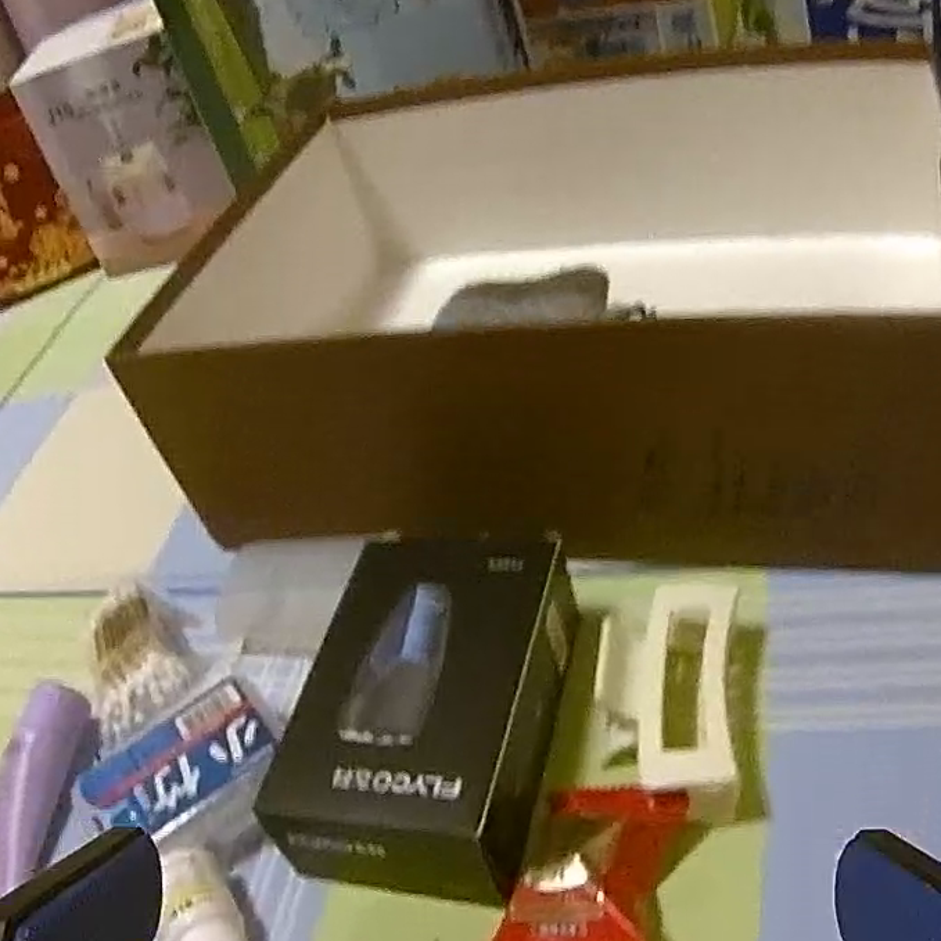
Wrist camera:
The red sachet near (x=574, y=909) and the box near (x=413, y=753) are 7.3 centimetres apart.
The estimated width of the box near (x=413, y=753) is 8.7 centimetres.
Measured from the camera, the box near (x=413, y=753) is 32.7 centimetres away.
